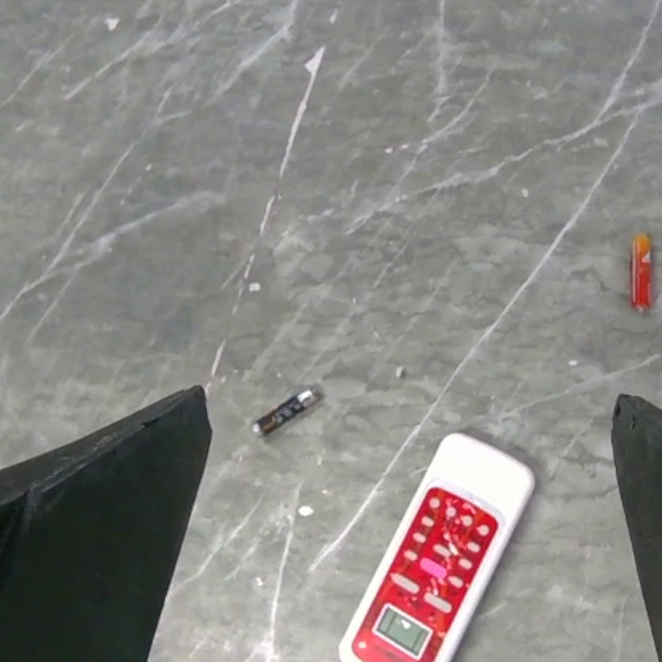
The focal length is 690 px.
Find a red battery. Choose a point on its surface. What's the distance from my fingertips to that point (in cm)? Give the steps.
Where the fingertips would meet: at (405, 406), depth ≈ 14.9 cm
Red battery: at (642, 271), depth ≈ 38.1 cm
Ahead = object depth - fingertip depth = 38.1 - 14.9 = 23.2 cm
Right of the fingertips ≈ 12.1 cm
Down from the fingertips ≈ -4.5 cm
Straight-line distance = sqrt(ahead^2 + right^2 + down^2) = sqrt(23.2^2 + 12.1^2 + (-4.5)^2) = 26.5 cm
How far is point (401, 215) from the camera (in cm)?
42.9
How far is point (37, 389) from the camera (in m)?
0.45
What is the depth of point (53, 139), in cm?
50.5
